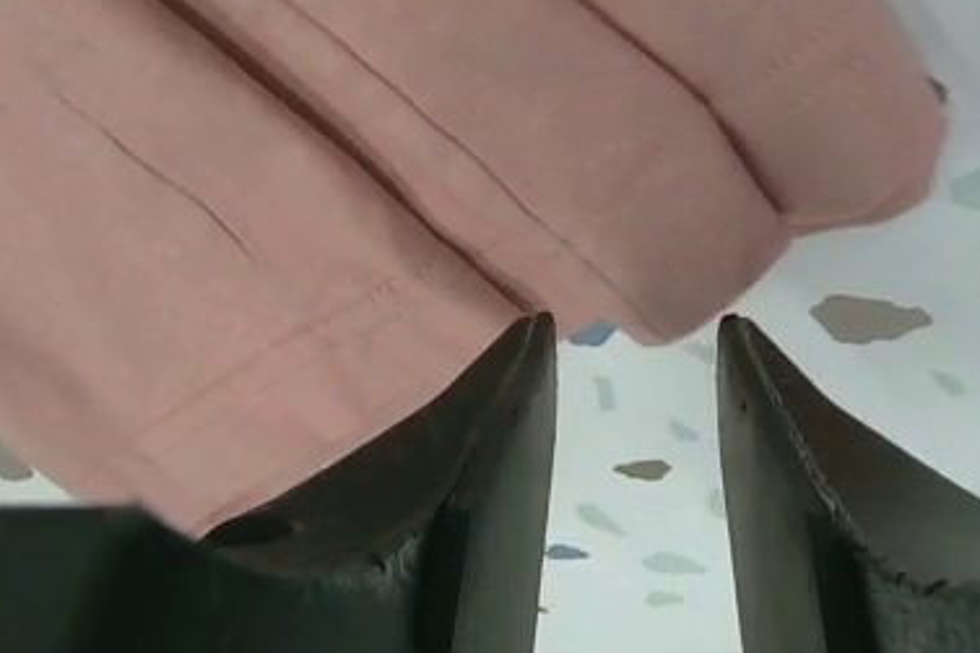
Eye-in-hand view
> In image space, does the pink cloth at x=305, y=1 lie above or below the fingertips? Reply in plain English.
In the picture, the pink cloth at x=305, y=1 is above the fingertips.
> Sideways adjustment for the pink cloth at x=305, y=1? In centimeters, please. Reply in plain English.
I need to move sideways to line up with the pink cloth at x=305, y=1, and the move is 5.2 centimetres left.
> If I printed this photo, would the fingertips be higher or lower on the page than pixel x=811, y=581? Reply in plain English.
The fingertips are higher in the photo.
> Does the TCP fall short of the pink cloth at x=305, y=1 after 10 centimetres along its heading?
no
